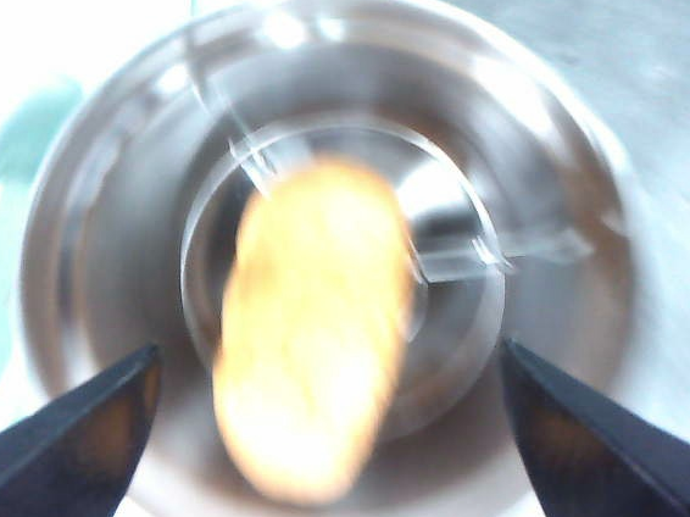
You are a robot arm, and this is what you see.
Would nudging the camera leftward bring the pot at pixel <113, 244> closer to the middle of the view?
yes

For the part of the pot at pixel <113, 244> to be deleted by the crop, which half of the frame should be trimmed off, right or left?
left

